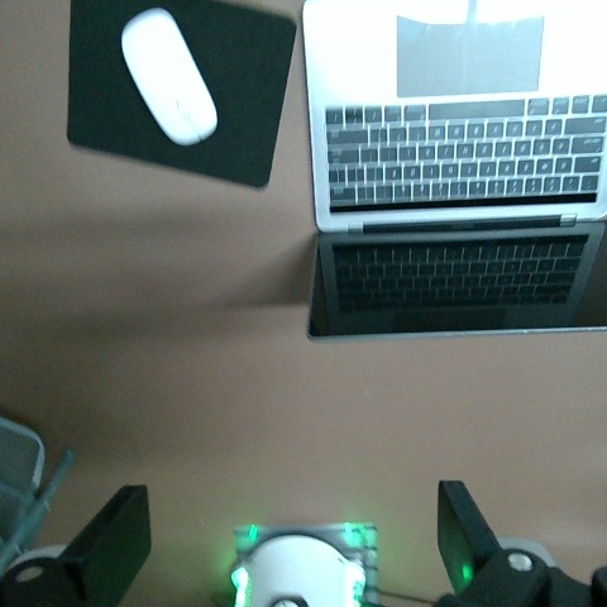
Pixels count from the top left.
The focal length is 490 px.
Prompt: sideways offset the silver-grey laptop at (458, 110) vs gripper
Response: Estimate: 13.6 centimeters right.

Prompt: Along the direction of approach, how far does the silver-grey laptop at (458, 110) lie ahead of the tips?
Response: About 32.5 centimeters.

Prompt: Estimate the vertical offset, in the gripper's frame, from the end-effector axis to the silver-grey laptop at (458, 110).
Response: 22.5 centimeters up in the wrist view.

